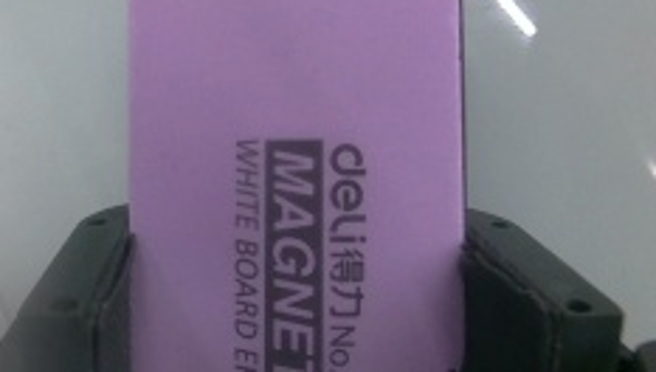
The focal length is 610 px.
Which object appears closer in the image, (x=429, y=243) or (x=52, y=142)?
(x=429, y=243)

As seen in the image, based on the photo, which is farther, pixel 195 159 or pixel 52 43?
pixel 52 43

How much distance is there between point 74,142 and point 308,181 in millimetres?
89

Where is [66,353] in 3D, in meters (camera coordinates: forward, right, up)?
(0.060, -0.028, -0.018)

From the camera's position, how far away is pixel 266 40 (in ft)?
0.27

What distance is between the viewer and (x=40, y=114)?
148mm

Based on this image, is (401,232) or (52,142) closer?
(401,232)

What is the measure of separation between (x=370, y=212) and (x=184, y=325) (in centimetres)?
2.8

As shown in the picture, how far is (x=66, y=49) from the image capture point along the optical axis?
147 mm

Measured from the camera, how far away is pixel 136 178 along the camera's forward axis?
78mm

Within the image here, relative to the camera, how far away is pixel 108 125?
0.14 metres

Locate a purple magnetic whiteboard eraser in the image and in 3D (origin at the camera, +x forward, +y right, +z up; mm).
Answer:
(294, 243), at (79, -5, -7)

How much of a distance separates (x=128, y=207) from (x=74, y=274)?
0.02 metres

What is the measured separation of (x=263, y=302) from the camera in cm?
7.8

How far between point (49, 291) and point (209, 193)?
2.4 cm

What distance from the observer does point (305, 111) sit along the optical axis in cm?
8.0

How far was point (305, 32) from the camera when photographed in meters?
0.08

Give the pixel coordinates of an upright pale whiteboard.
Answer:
[626,46]

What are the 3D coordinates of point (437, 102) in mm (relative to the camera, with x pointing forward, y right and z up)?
(82, 14, 11)
